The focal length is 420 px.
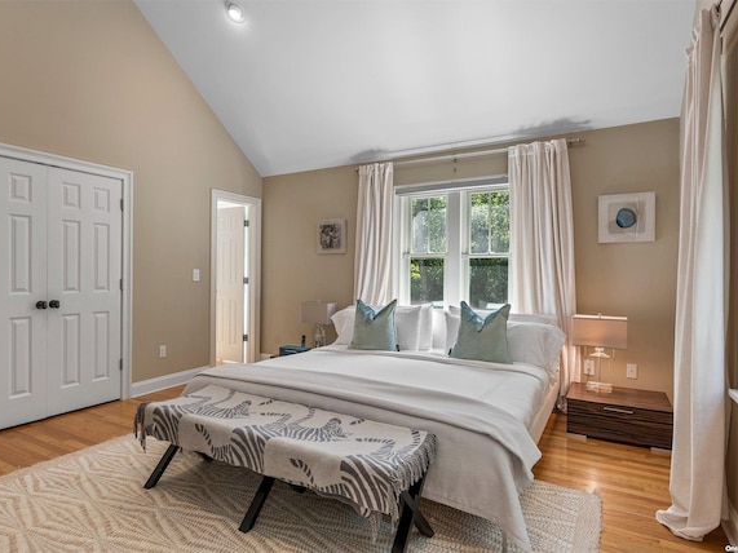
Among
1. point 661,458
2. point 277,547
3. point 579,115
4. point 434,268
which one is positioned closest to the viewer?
point 277,547

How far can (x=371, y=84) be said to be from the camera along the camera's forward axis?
3.82 meters

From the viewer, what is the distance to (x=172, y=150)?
14.0 ft

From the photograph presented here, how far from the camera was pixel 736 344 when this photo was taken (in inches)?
76.4

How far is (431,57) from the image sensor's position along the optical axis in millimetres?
3418

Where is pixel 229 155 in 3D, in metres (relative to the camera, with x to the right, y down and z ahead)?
(-1.63, -1.41, 4.90)

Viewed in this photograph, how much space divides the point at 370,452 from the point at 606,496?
145 centimetres

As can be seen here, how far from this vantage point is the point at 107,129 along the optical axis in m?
3.69

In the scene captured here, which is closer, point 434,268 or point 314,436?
point 314,436

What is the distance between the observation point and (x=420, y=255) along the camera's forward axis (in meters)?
4.39

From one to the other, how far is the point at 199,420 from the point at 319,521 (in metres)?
0.74

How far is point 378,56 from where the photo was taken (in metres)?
3.54

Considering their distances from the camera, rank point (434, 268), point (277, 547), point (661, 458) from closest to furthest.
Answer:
point (277, 547) < point (661, 458) < point (434, 268)

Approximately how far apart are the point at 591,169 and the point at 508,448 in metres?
2.74

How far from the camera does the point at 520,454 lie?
1.80 metres

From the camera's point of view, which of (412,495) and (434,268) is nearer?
(412,495)

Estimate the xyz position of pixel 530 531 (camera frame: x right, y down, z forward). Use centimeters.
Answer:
(72, 115, 192)

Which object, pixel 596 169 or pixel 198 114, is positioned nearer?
pixel 596 169

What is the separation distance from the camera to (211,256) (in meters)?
4.67

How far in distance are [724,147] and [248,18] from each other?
11.4 feet

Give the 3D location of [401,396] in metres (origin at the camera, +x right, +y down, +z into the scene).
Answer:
(0.17, 0.62, 2.19)

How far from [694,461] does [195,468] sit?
254cm

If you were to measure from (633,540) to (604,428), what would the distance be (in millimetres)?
1235
